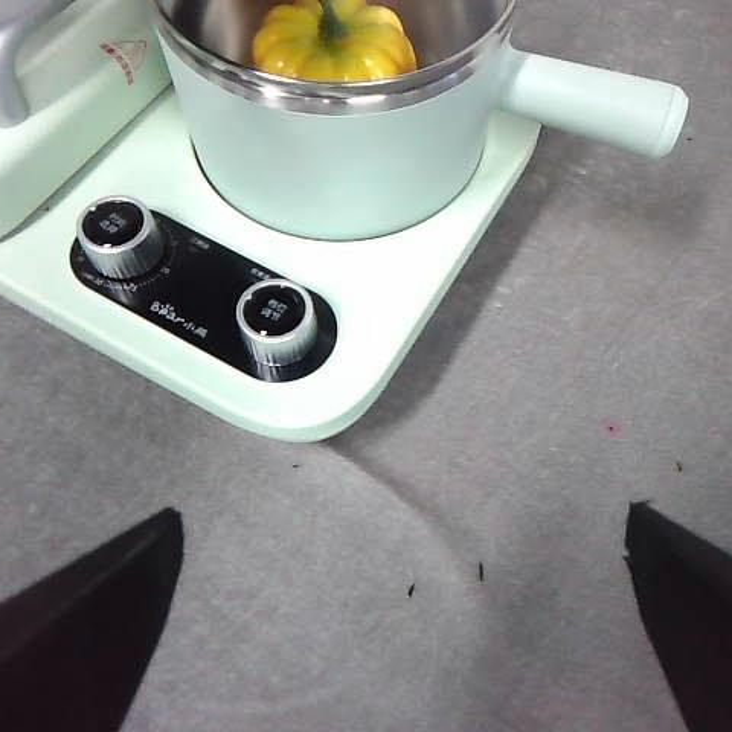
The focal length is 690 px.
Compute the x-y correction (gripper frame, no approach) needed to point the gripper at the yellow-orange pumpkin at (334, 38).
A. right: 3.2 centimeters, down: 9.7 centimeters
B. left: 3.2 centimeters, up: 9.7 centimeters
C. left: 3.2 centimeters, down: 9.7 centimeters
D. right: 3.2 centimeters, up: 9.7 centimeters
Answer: B.
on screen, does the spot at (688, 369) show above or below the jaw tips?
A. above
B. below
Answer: A.
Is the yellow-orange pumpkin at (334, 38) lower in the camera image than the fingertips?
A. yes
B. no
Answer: B.
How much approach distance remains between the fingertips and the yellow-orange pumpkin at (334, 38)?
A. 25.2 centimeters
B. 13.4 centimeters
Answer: A.
